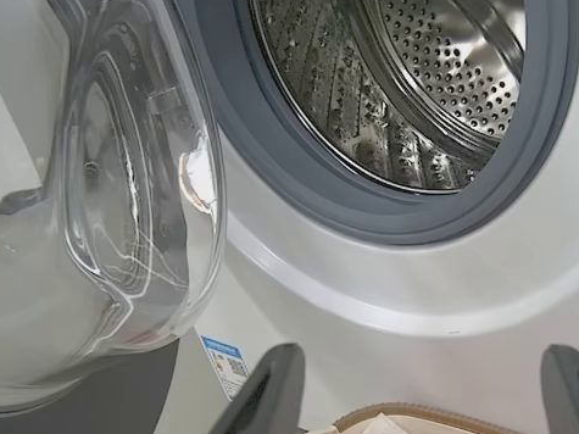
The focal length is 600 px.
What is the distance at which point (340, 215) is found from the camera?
0.539m

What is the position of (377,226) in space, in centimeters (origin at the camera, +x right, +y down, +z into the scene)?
(7.3, 0.7, 51.4)

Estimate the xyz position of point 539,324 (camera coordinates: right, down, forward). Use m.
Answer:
(0.183, 0.078, 0.417)

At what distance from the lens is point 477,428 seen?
0.504 m

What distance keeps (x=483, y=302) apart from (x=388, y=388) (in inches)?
6.27

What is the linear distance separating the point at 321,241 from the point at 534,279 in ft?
0.687

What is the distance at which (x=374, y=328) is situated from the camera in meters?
0.541

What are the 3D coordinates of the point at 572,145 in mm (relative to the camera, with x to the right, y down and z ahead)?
(178, -47, 370)

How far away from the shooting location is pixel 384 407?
1.825 feet

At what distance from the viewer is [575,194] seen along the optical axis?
379 mm

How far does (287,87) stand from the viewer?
62.9cm

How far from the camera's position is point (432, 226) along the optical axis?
1.541ft

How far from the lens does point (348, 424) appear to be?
1.818 feet

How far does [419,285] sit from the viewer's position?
0.508 m
